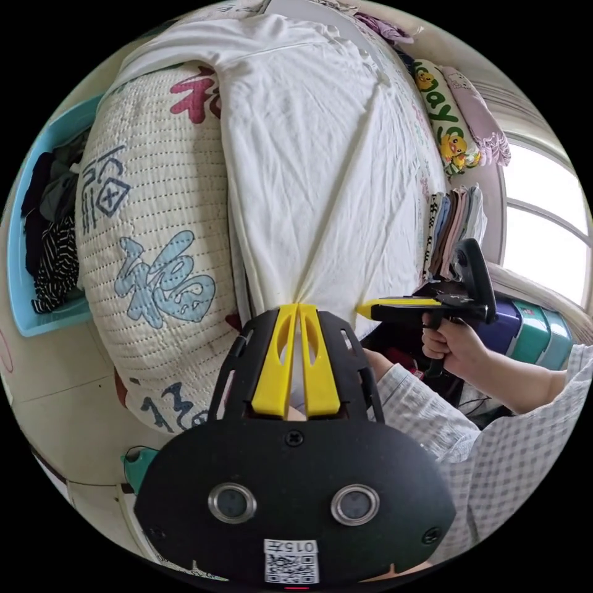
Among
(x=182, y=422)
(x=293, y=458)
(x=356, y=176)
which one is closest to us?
(x=293, y=458)

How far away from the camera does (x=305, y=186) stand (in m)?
0.14

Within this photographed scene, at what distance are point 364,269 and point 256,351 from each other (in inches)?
8.04

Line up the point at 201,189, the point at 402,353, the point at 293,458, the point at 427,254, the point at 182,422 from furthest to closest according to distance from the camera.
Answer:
the point at 402,353, the point at 427,254, the point at 182,422, the point at 201,189, the point at 293,458

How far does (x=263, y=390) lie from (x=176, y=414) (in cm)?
14.5

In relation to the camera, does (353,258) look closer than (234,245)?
No

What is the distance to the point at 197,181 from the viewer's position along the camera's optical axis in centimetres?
9.9

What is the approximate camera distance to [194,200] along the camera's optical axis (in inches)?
4.01

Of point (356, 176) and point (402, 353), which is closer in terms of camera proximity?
point (356, 176)

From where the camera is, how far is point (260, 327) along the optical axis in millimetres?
98

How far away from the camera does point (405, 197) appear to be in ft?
0.94

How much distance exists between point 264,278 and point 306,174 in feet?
0.36

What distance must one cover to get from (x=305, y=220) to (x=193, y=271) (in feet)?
0.36

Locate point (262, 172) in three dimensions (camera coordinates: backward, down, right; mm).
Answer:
(-113, -105, -30)

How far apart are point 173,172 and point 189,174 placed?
1.3 cm

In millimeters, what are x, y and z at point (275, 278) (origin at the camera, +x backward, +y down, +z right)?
(-142, -20, -20)

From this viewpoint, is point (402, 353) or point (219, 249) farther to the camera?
point (402, 353)

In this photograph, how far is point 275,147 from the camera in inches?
4.44

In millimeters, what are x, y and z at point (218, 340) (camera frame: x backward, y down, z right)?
(-143, 33, -72)

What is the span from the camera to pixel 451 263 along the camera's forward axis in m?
0.50

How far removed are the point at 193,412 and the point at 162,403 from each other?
33 mm

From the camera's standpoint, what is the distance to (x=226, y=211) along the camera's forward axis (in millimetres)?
120

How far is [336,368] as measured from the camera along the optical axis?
76 millimetres
